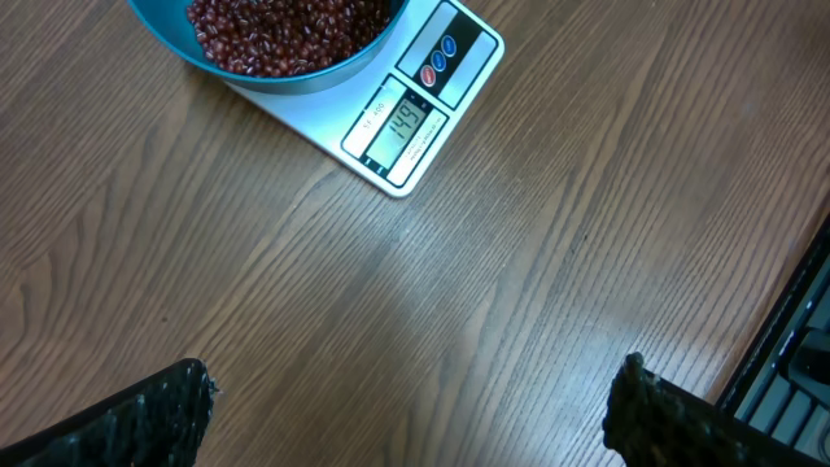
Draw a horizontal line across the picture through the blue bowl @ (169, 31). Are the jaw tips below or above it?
In the picture, the jaw tips are below the blue bowl @ (169, 31).
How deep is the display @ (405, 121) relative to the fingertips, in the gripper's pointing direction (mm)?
248 millimeters forward.
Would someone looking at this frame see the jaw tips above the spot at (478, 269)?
No.
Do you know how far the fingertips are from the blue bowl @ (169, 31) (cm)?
About 25.2 centimeters straight-line.
